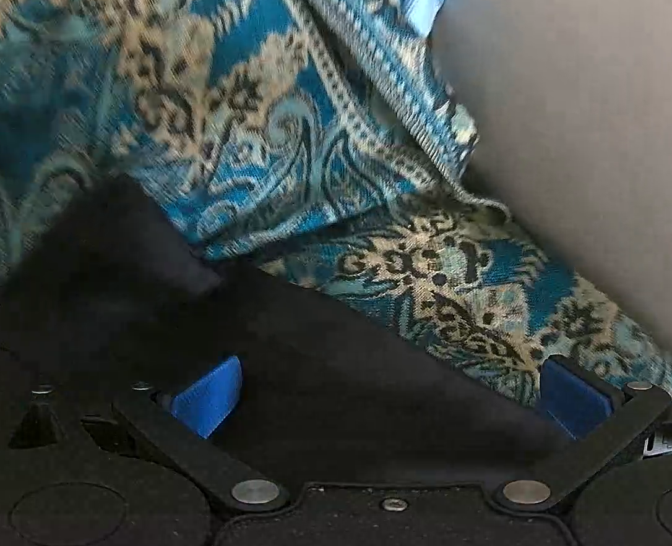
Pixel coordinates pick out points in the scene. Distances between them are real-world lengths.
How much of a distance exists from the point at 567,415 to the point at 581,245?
0.096 m

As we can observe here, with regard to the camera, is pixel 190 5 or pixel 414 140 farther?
pixel 414 140

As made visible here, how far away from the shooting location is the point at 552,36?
159 mm

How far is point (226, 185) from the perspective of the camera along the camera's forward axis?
0.179 m

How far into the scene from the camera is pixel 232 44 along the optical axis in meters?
0.162

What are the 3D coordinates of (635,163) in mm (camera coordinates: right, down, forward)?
(116, -42, 150)

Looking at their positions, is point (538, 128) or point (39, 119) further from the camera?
point (538, 128)

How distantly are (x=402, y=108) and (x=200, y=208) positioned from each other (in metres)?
0.089

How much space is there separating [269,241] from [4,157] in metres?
0.114

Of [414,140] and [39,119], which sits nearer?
[39,119]

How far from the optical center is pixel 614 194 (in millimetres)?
161

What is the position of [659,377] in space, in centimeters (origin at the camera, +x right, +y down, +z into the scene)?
(13.4, 4.7, 15.5)

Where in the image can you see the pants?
(149, 277)

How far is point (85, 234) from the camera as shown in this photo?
5.91 inches

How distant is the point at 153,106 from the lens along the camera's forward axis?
0.498ft

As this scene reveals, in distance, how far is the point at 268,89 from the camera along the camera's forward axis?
174 millimetres

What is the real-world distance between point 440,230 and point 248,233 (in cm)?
8.7

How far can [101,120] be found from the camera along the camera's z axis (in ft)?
0.477
